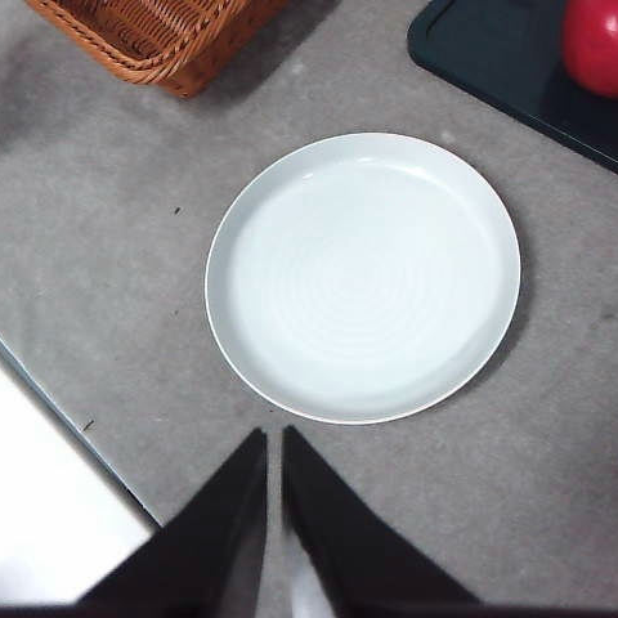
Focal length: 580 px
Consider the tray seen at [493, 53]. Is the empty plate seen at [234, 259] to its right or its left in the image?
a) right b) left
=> b)
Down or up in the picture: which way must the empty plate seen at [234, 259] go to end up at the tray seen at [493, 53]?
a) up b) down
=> a)
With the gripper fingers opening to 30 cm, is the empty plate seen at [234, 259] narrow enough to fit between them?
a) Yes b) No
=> a)
